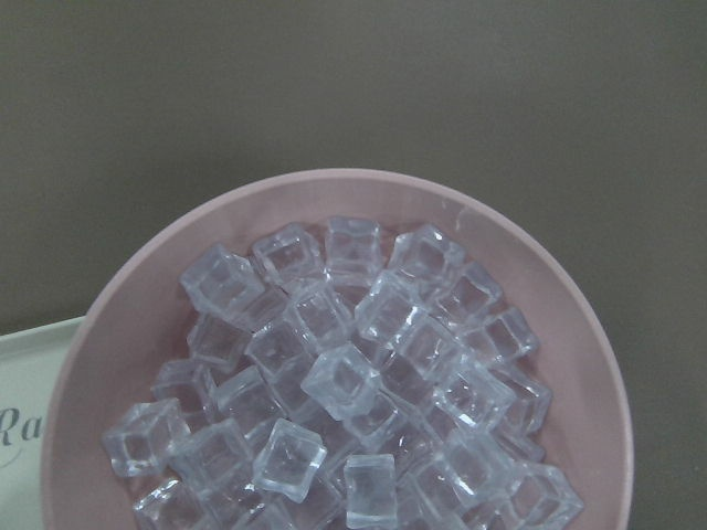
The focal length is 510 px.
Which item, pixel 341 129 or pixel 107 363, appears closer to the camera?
pixel 107 363

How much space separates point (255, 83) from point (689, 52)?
0.258 meters

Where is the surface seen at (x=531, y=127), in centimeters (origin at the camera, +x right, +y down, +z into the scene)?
(10.2, -8.1, 29.4)

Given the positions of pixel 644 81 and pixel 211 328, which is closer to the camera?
pixel 211 328

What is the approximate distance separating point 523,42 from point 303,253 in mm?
189

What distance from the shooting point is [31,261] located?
0.875 feet

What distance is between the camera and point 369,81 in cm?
28.8

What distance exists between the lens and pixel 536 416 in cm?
21.8

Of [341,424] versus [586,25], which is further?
[586,25]

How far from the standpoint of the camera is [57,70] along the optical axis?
27.5 cm

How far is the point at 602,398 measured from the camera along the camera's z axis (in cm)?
18.8

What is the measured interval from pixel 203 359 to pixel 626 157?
0.846ft

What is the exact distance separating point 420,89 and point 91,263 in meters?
0.202

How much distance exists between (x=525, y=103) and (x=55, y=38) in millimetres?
262

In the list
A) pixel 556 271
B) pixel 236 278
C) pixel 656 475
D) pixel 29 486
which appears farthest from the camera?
pixel 656 475

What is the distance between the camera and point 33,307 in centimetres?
26.5

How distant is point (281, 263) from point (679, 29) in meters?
0.282

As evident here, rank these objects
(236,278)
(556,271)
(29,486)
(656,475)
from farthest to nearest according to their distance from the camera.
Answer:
(656,475), (29,486), (236,278), (556,271)

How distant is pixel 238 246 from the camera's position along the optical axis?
21.3cm

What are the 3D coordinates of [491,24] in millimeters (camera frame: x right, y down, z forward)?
(79, -141, 297)

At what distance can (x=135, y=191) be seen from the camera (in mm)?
274

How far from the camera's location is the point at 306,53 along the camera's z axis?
28.7 centimetres

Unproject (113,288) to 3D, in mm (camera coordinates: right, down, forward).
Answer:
(-79, 7, 170)
